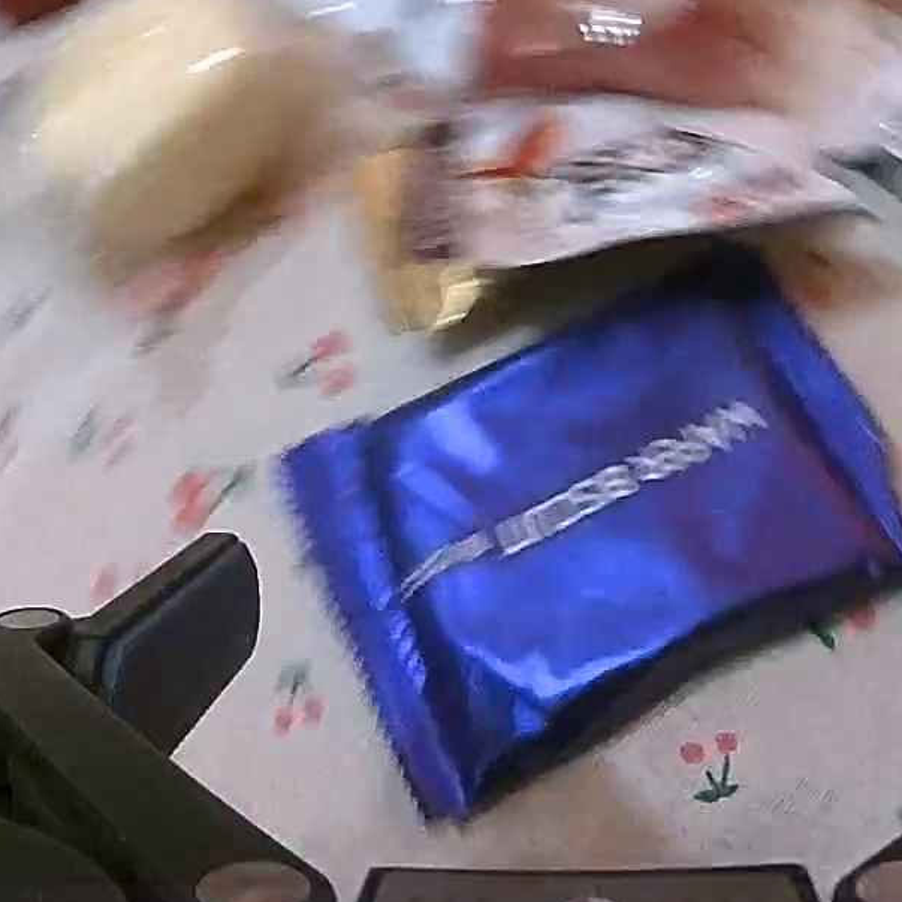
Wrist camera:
### Report the longest visible dimension of the blue wafer biscuit packet. Tell me briefly.
Roughly 0.106 m at its longest.

